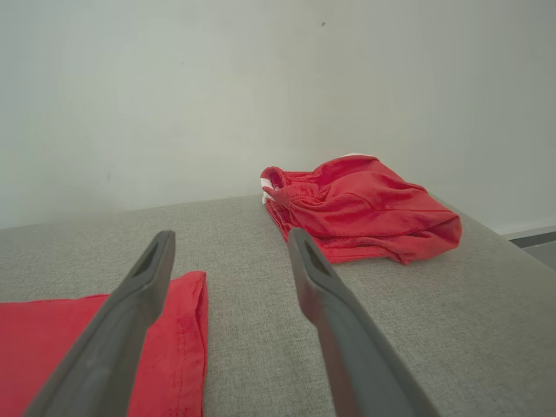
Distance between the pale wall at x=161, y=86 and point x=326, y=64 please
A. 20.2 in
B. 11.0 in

B. 11.0 in

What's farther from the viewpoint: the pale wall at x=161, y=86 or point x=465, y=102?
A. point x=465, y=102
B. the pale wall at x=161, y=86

A. point x=465, y=102

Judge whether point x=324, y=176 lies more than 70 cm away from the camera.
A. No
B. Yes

A. No

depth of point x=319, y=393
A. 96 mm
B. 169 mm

B. 169 mm

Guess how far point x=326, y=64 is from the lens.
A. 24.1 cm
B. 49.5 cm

B. 49.5 cm

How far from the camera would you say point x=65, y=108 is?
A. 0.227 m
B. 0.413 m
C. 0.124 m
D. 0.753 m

B. 0.413 m

